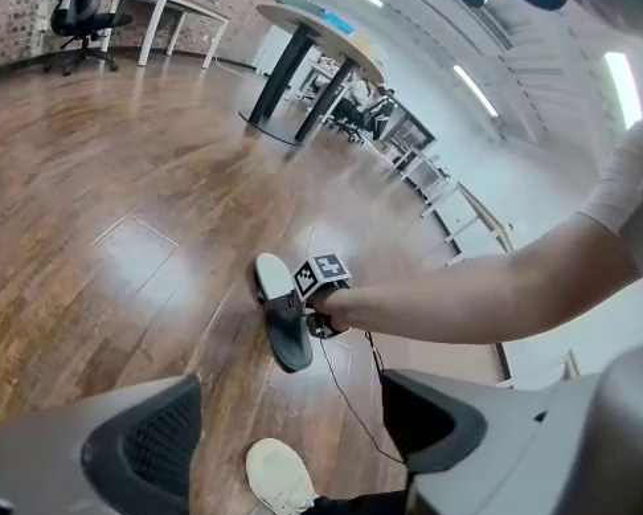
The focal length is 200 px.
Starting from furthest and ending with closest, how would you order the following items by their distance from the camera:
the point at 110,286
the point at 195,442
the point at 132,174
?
the point at 132,174 → the point at 110,286 → the point at 195,442

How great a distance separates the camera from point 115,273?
0.28m

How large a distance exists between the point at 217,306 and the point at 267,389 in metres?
0.22

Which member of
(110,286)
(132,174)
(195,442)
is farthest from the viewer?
(132,174)

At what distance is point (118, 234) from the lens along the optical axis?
319 mm

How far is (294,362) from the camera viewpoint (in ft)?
1.41

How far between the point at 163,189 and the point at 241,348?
0.51 meters

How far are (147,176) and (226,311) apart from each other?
0.49 meters

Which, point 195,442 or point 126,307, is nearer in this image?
point 195,442

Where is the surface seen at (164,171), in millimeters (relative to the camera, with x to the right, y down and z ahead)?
(-495, -297, 508)

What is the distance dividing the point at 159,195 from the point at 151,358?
1.461 ft

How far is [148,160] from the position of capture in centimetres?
48.8

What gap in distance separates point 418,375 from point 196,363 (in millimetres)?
399

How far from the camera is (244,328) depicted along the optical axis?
41.6cm

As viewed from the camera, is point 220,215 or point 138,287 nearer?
point 138,287

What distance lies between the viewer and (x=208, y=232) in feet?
1.63

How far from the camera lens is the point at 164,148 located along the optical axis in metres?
0.57

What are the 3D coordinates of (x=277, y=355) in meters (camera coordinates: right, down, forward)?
(-0.099, 0.228, 0.421)

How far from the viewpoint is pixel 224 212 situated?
58.1 cm

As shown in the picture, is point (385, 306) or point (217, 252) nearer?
point (385, 306)

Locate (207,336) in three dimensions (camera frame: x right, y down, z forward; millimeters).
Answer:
(-236, 165, 351)

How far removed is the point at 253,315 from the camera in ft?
1.48

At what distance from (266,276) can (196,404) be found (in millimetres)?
453
